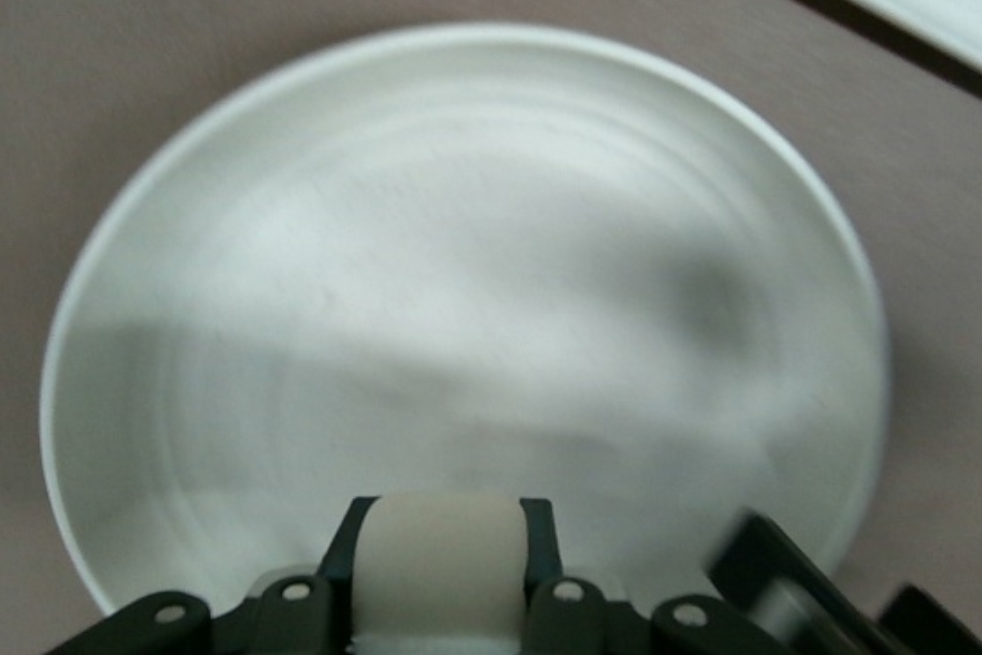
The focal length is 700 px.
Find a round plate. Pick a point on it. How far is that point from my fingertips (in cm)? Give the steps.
Where the fingertips would meet: pixel (449, 566), depth ≈ 16.4 cm
Round plate: pixel (509, 260), depth ≈ 15.9 cm
Ahead = object depth - fingertip depth = 15.9 - 16.4 = -0.5 cm
Right of the fingertips ≈ 1.4 cm
Down from the fingertips ≈ -7.2 cm
Total distance = √(ahead² + right² + down²) = √((-0.5)² + 1.4² + (-7.2)²) = 7.4 cm
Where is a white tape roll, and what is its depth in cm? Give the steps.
Location: (441, 560)
Edge pixels: (353, 610), (524, 610)
Span in pixels = 524 - 353 = 171 px
Physical span ≈ 2.8 cm
Distance from the camera = focal length × physical span / span in pixels = 700 × 2.8 / 171 = 11.5 cm
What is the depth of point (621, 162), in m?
0.154
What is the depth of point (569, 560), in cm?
18.4
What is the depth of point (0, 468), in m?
0.175
